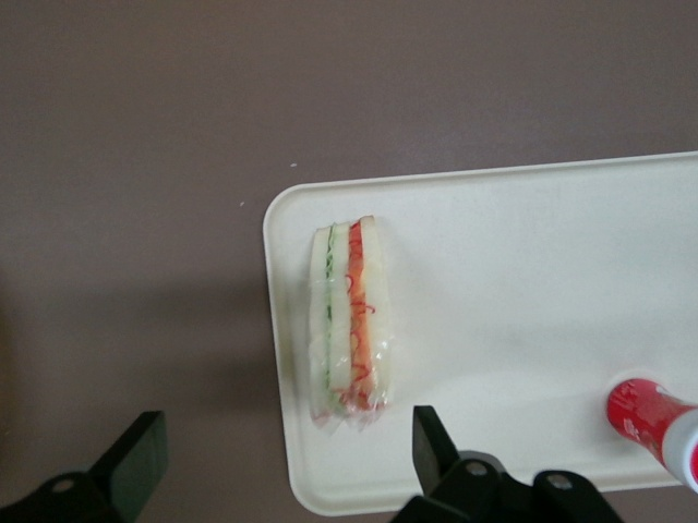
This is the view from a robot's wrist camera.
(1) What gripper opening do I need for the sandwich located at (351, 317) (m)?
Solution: Maybe 0.051 m.
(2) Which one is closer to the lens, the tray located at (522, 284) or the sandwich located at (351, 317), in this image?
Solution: Closer: the sandwich
